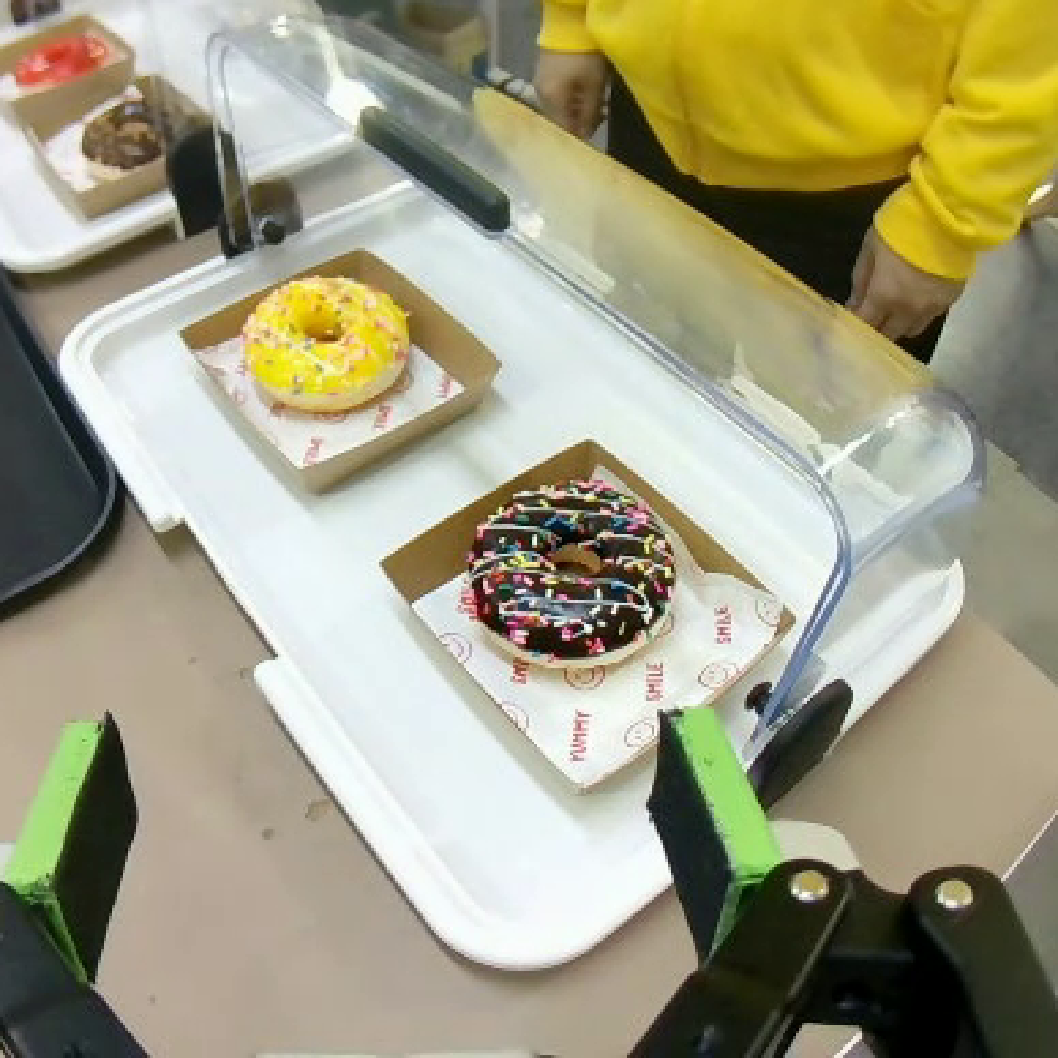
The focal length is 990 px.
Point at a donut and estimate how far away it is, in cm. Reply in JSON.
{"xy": [571, 568], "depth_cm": 45.1}
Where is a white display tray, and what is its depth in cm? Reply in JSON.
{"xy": [522, 868], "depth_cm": 37.2}
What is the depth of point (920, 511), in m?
0.298
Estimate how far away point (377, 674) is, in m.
0.448
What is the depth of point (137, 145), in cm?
73.7
